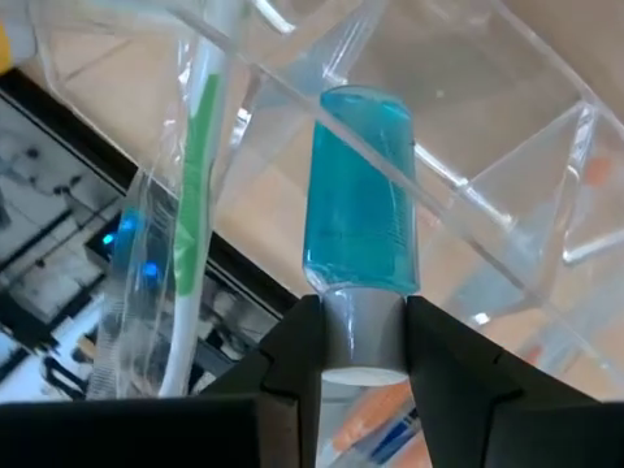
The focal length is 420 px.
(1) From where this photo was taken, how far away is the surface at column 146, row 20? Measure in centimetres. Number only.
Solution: 19.1
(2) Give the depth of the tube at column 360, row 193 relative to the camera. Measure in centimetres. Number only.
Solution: 10.5
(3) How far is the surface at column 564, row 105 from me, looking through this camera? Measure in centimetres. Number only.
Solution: 12.1
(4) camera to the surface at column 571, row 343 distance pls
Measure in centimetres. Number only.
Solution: 19.4
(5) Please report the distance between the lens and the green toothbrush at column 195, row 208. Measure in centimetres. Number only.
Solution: 11.8
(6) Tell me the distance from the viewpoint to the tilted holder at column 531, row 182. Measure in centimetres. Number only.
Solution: 14.5
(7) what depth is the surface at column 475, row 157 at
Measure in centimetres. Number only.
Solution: 15.0
